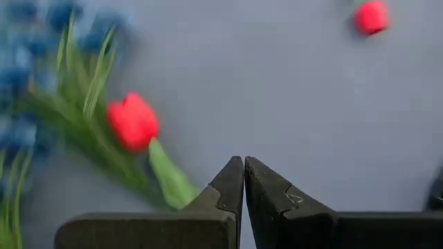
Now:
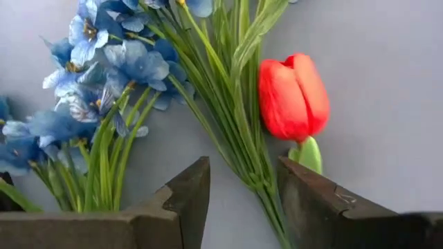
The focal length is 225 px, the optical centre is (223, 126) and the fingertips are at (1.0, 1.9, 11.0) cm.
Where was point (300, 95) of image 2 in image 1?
[138, 118]
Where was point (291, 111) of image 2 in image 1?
[135, 128]
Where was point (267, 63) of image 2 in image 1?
[111, 102]
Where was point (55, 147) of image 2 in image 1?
out of view
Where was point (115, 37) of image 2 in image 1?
out of view
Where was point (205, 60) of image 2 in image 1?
[66, 112]
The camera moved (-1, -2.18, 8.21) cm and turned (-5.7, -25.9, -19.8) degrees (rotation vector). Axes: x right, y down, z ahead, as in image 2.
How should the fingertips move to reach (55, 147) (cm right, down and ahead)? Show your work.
Same point in image 1: out of view, so can't triangulate
Depth ≈ 11.3 cm
Right of the camera ≈ -8.6 cm
Down from the camera ≈ 1.1 cm
From the fingertips = (right, down, depth) − fingertips = (-8.6, 1.1, 11.3) − (1.0, 1.9, 11.0) = (-9.6, -0.8, 0.3) cm
Between the fingers? no
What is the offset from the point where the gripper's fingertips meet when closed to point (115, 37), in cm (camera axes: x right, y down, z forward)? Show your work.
Same point in image 1: out of view, so can't triangulate
Depth ≈ 11.2 cm
Right of the camera = (x − centre x) × depth / focal length = (115 − 223) × 11.2 / 225 = -5.4 cm
Down from the camera = (y − centre y) × depth / focal length = (37 − 126) × 11.2 / 225 = -4.4 cm
From the fingertips = (right, down, depth) − fingertips = (-5.4, -4.4, 11.2) − (1.0, 1.9, 11.0) = (-6.4, -6.3, 0.2) cm
Between the fingers? no
